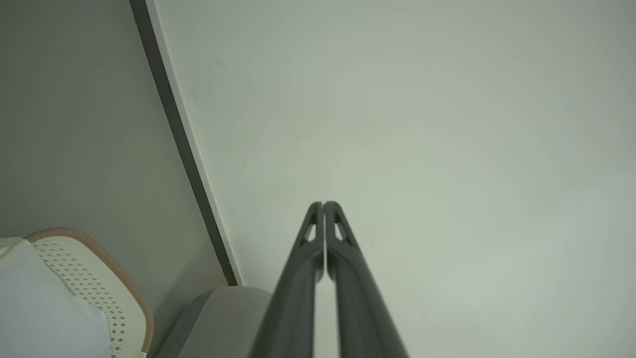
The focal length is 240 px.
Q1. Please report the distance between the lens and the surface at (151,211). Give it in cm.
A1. Its depth is about 63.6 cm.

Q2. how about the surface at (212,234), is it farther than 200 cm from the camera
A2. No

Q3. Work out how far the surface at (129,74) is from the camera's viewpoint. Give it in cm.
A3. It's 57.0 cm away.

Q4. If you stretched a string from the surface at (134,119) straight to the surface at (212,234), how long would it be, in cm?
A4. It comes to 46.6 cm.

